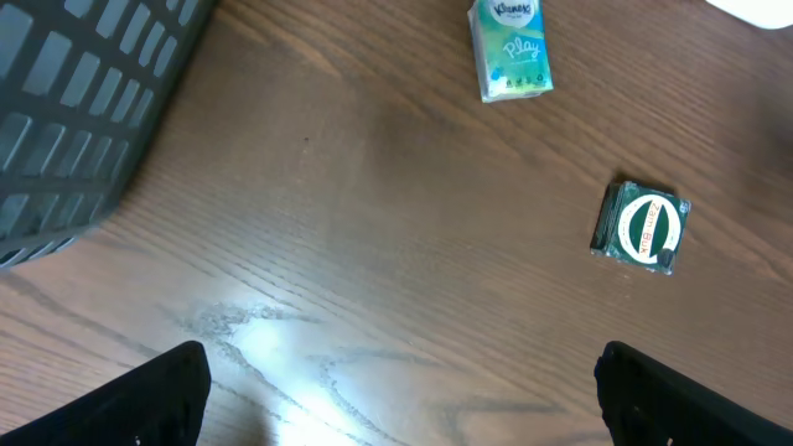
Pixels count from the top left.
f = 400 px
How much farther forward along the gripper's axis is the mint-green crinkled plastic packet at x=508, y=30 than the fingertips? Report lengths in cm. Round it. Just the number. 26
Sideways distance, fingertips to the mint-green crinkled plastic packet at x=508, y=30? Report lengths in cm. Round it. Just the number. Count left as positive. -8
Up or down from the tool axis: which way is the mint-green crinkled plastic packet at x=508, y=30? up
